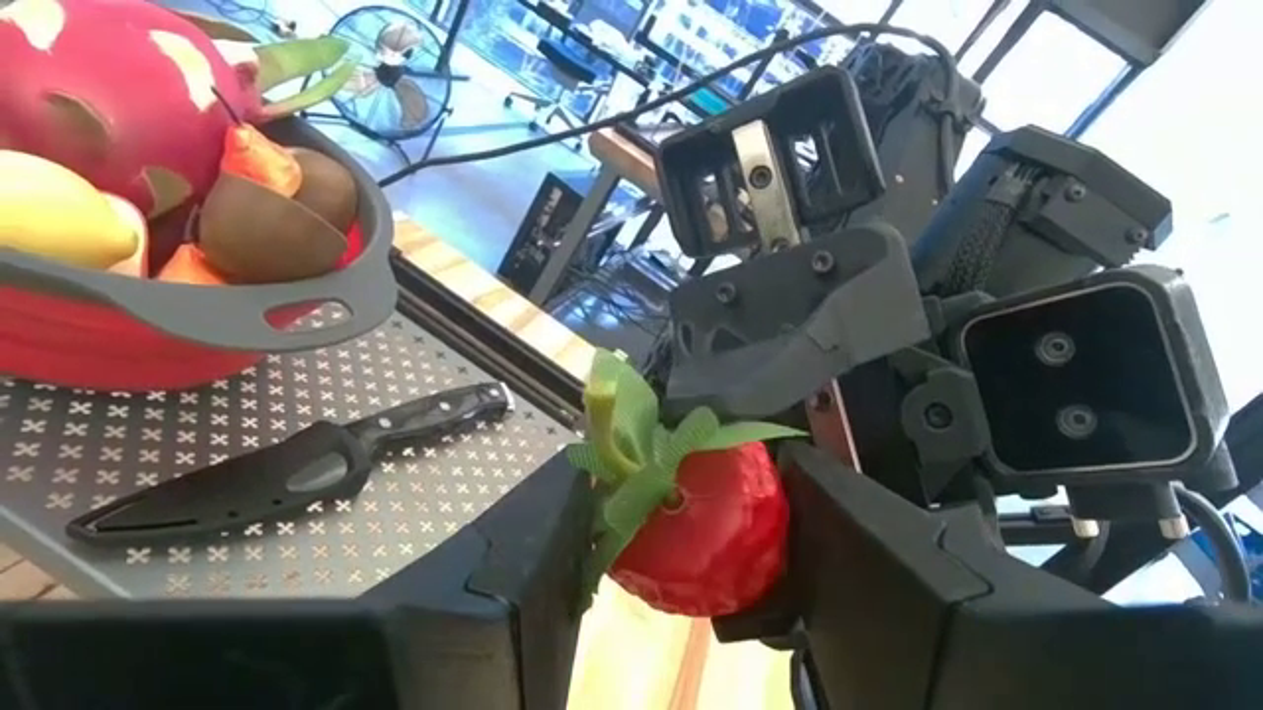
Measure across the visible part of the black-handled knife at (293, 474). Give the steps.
Physical span ≈ 18.7 cm
Edges: (109, 546), (507, 392)
Apparent span = √((507 - 109)² + (546 - 392)²) = 427 px
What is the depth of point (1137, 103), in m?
3.507
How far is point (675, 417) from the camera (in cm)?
10.2
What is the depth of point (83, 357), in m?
0.220
